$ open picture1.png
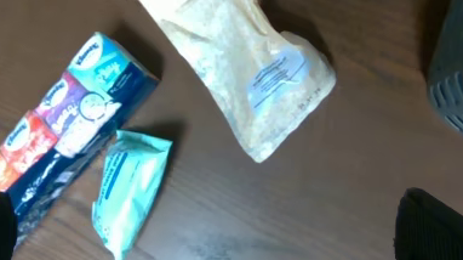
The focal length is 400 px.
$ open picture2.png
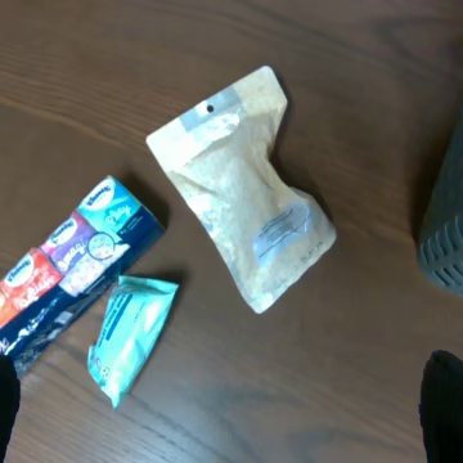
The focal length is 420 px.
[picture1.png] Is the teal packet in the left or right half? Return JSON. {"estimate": "left"}
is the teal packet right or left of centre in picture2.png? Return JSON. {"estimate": "left"}
